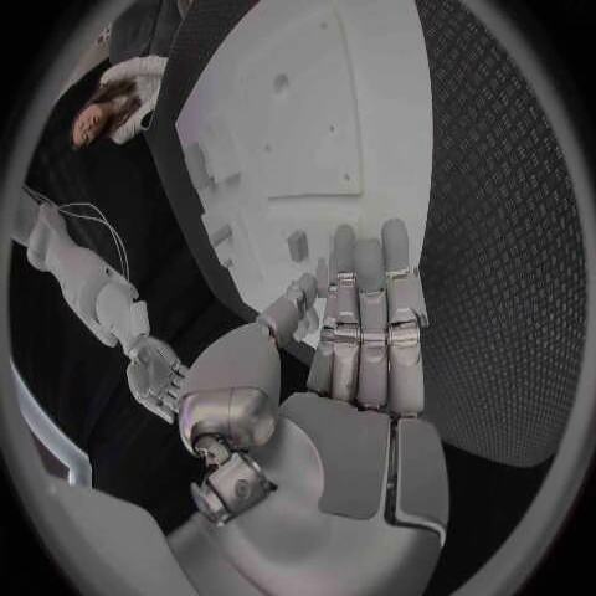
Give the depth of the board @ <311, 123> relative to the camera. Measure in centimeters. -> Approximately 9.8 cm.
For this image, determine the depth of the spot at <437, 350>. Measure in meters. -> Maybe 0.139 m.
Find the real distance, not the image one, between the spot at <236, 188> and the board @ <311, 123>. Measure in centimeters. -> I'd say 13.0 cm.
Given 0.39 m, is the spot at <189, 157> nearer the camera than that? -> yes
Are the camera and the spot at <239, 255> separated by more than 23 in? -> no
